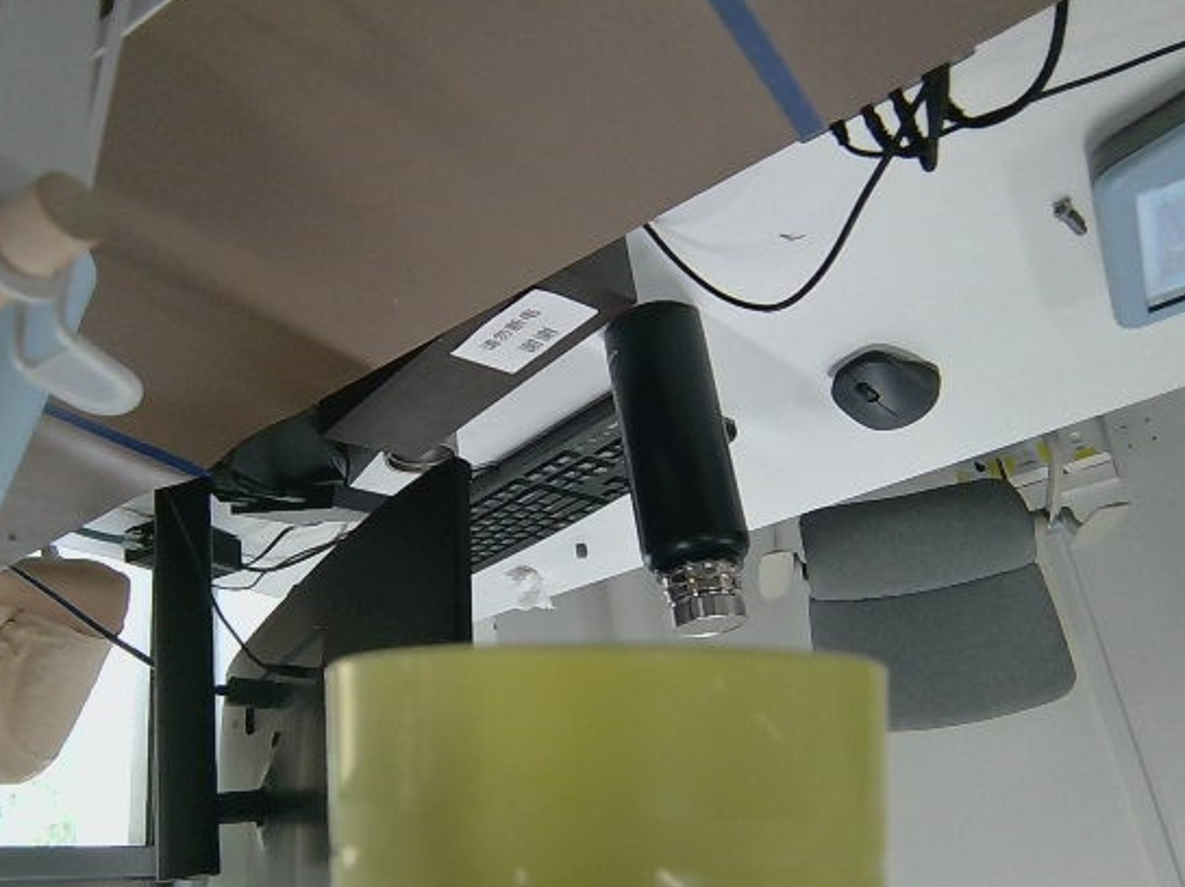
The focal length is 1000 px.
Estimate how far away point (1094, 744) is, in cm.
195.7
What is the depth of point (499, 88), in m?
0.373
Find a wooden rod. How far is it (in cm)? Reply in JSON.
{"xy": [46, 227], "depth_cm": 16.6}
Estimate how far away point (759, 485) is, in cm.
102.5
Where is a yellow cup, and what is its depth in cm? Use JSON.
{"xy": [592, 838], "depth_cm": 10.2}
